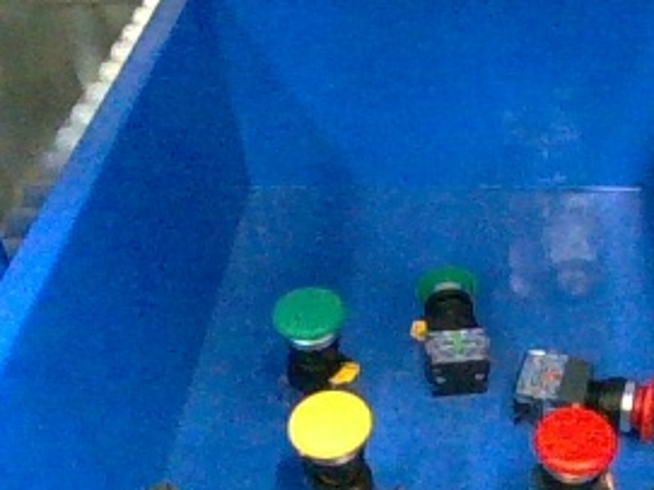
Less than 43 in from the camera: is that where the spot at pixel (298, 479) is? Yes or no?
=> yes
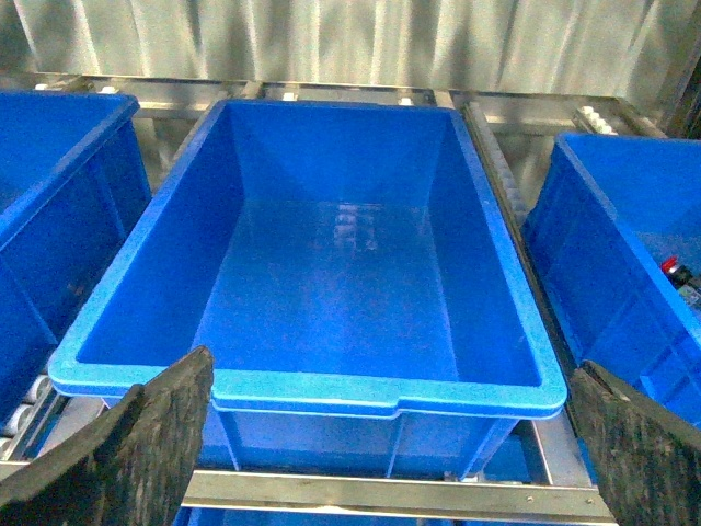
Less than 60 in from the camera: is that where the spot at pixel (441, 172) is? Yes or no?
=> yes
